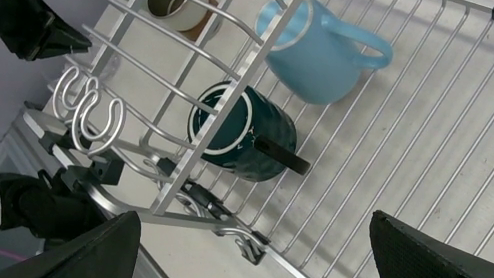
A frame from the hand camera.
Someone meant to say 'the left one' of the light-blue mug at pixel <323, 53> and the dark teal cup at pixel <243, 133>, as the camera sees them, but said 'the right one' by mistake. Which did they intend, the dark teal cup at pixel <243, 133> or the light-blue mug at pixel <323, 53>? The dark teal cup
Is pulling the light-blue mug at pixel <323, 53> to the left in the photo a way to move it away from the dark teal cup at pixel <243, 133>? No
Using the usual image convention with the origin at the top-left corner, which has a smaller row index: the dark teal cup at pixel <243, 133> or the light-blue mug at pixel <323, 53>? The light-blue mug
